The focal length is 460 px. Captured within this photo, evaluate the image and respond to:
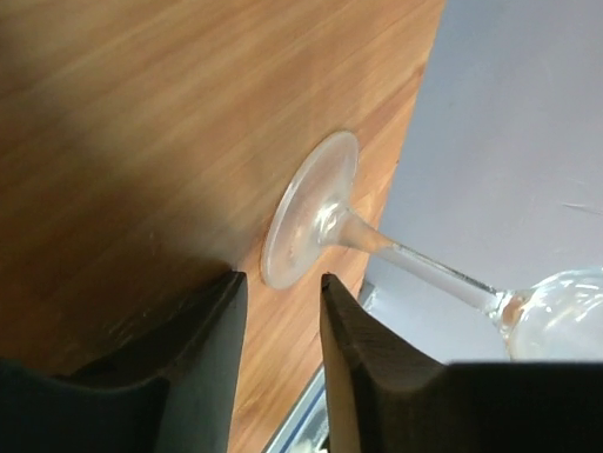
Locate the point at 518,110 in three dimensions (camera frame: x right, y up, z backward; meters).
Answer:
(0.140, 0.075, -0.293)

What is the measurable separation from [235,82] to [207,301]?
0.053m

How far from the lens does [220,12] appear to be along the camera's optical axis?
0.282ft

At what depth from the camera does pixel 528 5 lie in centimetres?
25.4

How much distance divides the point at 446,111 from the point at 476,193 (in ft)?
0.223

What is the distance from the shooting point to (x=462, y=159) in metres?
0.335

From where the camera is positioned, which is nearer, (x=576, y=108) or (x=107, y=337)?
(x=107, y=337)

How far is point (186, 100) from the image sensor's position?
8.9 centimetres

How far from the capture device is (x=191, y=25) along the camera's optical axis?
81 millimetres

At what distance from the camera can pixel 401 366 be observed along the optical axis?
0.075 metres

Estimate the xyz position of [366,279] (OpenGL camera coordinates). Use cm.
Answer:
(6.9, -5.7, -49.3)

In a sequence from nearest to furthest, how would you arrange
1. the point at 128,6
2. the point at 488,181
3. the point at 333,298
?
the point at 128,6 < the point at 333,298 < the point at 488,181

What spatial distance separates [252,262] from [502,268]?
0.931ft

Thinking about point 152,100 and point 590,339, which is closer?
point 152,100

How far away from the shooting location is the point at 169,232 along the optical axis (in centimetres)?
10.6

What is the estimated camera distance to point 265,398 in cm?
27.2

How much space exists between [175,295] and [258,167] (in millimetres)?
42

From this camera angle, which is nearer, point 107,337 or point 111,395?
point 111,395

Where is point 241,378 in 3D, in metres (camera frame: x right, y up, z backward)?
(-0.027, -0.069, -0.209)

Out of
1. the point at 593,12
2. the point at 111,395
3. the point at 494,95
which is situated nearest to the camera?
the point at 111,395

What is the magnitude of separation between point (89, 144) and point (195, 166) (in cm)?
3.0

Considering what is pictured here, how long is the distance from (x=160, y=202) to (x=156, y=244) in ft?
0.036

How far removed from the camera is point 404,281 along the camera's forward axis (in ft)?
1.510
